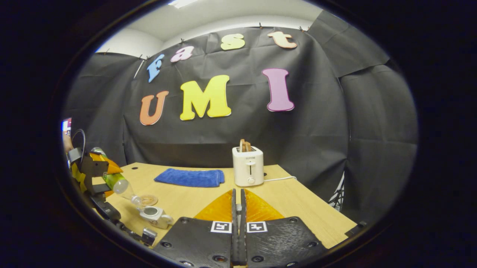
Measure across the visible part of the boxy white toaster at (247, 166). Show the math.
Actual size ~ 12.6 cm
Endpoints: (233, 167), (263, 165)
Size in the image = sqrt((263 - 233)**2 + (167 - 165)**2) = 30 px
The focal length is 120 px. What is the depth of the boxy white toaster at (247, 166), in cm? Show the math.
Depth = focal length * actual size / size in the image = 120 * 12.6 / 30 = 50.4 cm
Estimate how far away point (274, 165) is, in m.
0.77
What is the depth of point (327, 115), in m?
0.57
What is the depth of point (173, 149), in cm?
81.2
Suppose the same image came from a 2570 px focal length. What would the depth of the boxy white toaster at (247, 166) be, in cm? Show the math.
Depth = focal length * actual size / size in the image = 2570 * 12.6 / 30 = 1079.4 cm
